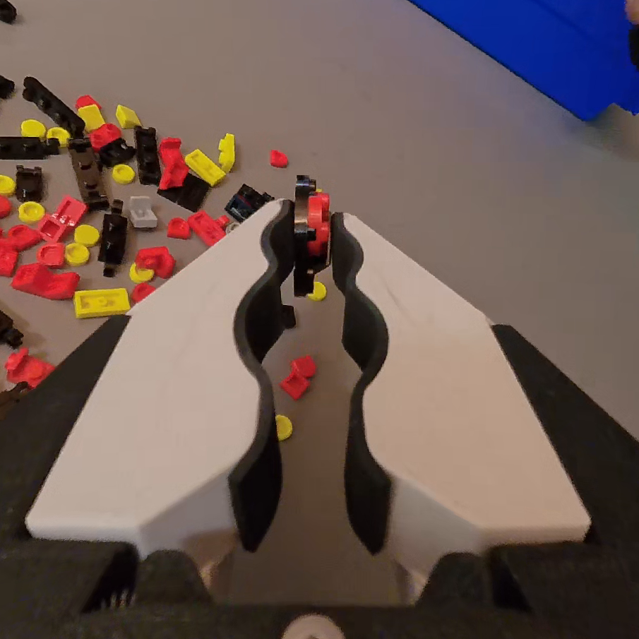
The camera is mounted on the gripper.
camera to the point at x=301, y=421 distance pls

About 19.9 cm from the camera.

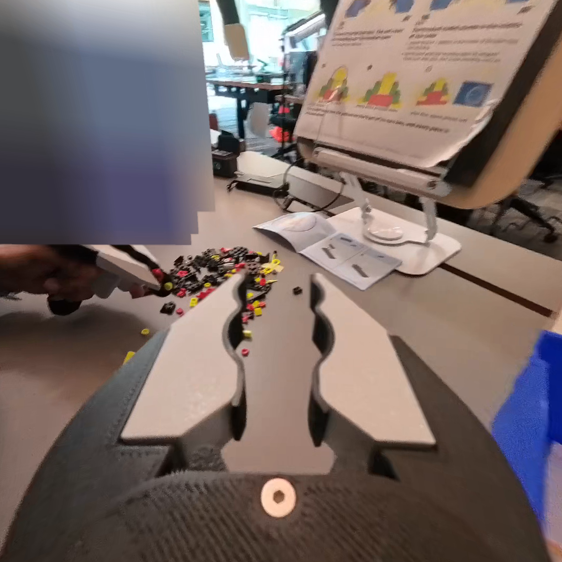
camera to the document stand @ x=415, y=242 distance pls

About 51.5 cm from the camera.

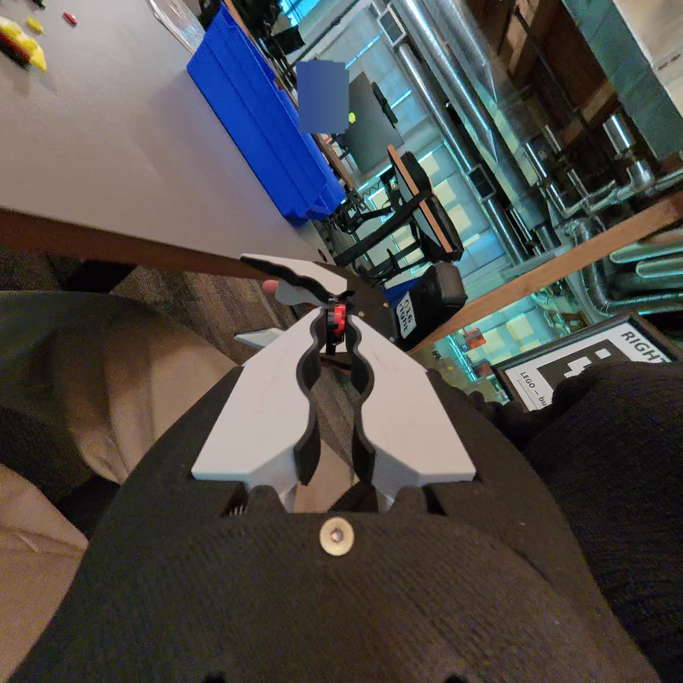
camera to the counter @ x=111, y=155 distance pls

About 21.8 cm from the camera.

